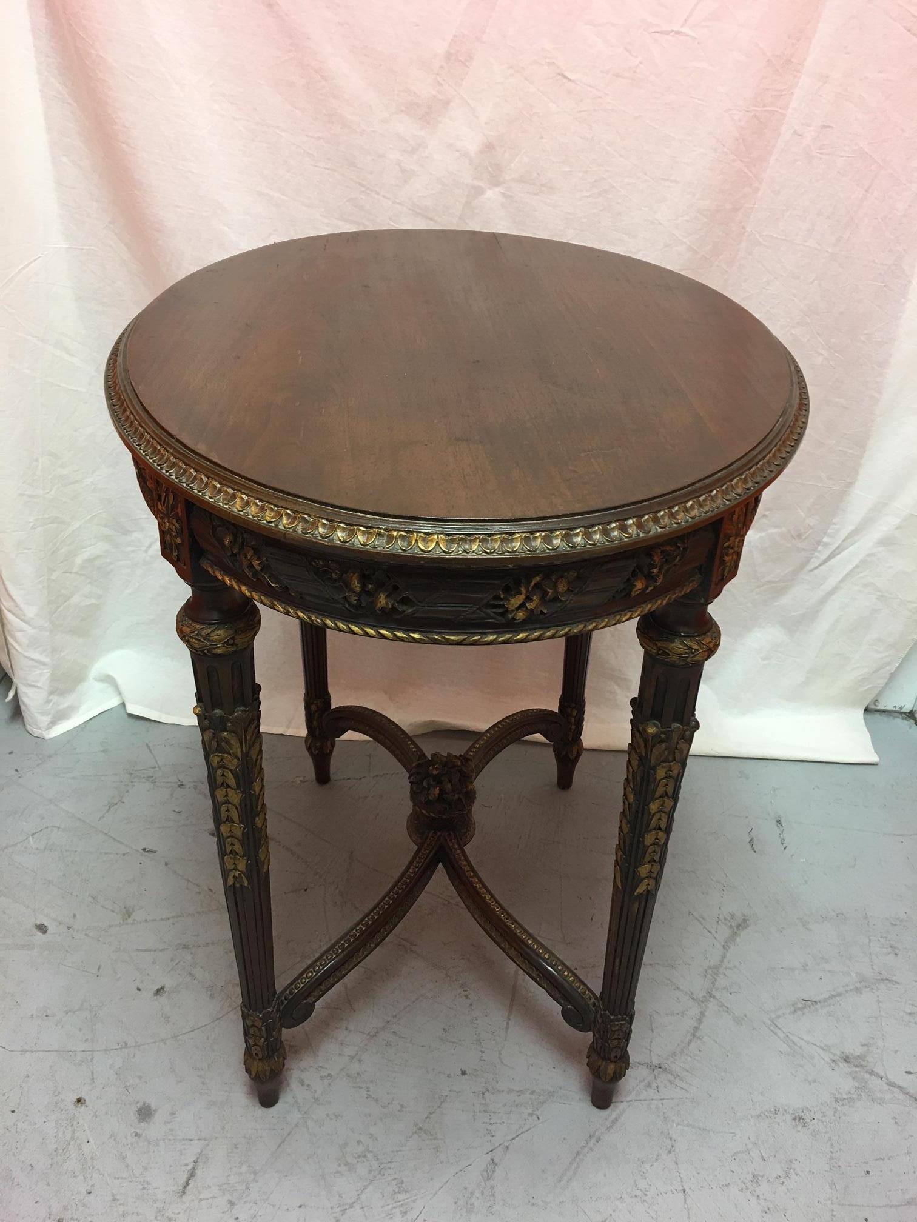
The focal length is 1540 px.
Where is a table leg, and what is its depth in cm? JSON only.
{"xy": [240, 807], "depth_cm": 152.2}
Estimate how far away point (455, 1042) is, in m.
1.831
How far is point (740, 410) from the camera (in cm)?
142.1
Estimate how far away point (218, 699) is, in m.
1.467
